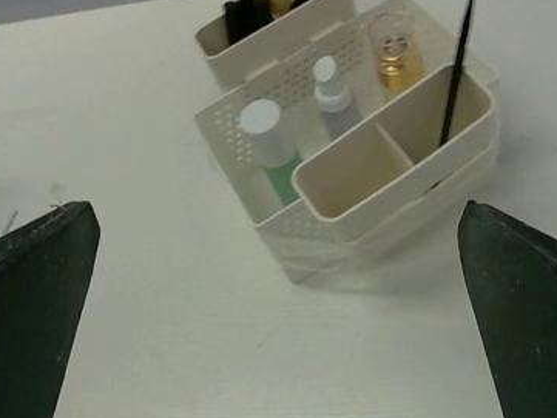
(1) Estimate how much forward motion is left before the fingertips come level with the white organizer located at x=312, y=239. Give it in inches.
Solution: Around 4.9 in
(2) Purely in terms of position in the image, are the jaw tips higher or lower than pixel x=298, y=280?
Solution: Higher
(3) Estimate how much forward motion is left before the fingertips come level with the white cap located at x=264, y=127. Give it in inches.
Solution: Around 7.6 in
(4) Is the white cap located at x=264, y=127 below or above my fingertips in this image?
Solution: Above
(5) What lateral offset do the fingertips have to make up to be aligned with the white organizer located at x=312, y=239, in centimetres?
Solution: Right by 2.4 cm
